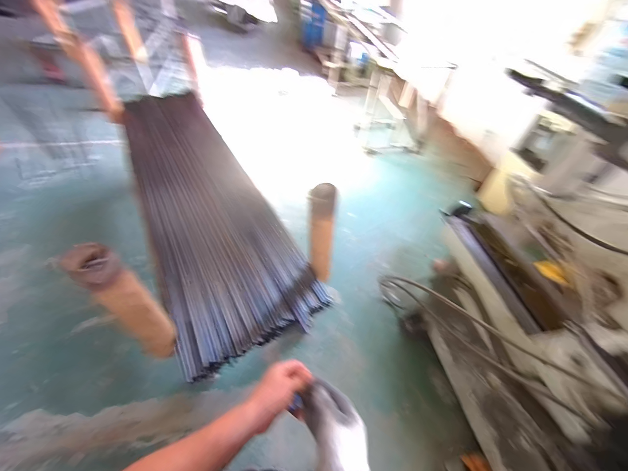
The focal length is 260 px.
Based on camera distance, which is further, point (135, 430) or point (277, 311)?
point (135, 430)

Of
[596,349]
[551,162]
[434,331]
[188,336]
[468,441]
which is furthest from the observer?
[551,162]

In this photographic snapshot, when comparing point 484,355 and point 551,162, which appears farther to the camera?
point 551,162

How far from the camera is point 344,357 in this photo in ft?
4.866

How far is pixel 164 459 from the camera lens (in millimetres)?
363

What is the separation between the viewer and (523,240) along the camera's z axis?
1387 millimetres

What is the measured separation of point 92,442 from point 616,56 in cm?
350.1

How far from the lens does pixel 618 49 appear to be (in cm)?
159.5

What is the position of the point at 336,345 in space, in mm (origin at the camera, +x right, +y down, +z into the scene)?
(128, 629, 1508)

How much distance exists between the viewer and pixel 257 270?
3.568ft

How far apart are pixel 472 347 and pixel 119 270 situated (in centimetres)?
145.0

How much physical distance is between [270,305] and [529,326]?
990 mm

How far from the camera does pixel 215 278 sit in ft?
3.464

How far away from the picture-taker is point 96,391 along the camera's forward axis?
4.530ft

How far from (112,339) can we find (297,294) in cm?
117.4

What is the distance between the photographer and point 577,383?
2.542 feet

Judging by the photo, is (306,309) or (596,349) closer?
(596,349)

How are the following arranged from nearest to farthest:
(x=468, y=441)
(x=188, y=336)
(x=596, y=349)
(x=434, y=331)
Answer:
(x=596, y=349)
(x=188, y=336)
(x=468, y=441)
(x=434, y=331)

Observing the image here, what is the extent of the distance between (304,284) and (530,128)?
2.127 meters

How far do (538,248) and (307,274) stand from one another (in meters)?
1.208

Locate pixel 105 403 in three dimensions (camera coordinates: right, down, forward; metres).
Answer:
(-1.085, 0.877, 1.376)

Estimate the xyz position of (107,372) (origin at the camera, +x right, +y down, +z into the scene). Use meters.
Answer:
(-1.098, 0.727, 1.405)

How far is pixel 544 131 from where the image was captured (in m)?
1.879
